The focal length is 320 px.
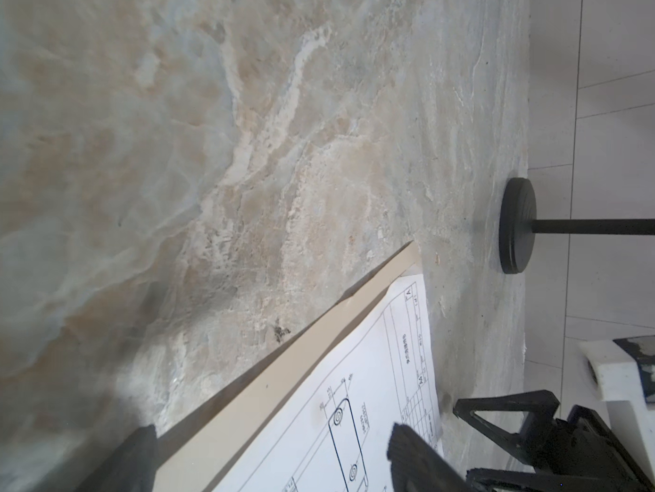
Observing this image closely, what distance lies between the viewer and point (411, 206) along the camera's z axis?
232 millimetres

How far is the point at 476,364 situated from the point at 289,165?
33.8 cm

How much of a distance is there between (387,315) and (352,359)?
43mm

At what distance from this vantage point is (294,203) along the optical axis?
13.8 centimetres

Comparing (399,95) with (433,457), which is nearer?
(433,457)

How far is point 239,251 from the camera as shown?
0.115 metres

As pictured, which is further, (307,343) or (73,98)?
(307,343)

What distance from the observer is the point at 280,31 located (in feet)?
0.421

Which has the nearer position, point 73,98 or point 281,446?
point 73,98

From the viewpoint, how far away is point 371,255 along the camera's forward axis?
19.2 cm

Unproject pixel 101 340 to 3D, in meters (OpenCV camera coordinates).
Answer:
(-0.063, 0.024, 0.077)

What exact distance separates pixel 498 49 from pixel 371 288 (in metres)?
0.322

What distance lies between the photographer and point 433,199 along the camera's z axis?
0.857ft

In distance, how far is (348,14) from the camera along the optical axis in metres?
0.165

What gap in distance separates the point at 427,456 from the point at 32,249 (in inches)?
4.26

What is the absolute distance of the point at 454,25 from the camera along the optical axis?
27.9cm

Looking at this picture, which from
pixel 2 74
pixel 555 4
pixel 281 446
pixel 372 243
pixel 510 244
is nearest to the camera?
pixel 2 74

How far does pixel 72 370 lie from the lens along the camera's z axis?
72 millimetres

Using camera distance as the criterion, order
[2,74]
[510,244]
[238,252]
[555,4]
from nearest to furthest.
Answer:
[2,74]
[238,252]
[510,244]
[555,4]

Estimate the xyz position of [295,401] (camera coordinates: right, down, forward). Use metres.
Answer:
(-0.015, 0.067, 0.142)

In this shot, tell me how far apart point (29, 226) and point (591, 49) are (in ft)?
2.179

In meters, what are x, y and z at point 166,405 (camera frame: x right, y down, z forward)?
(-0.052, 0.048, 0.093)

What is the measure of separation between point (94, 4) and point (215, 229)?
0.066 metres
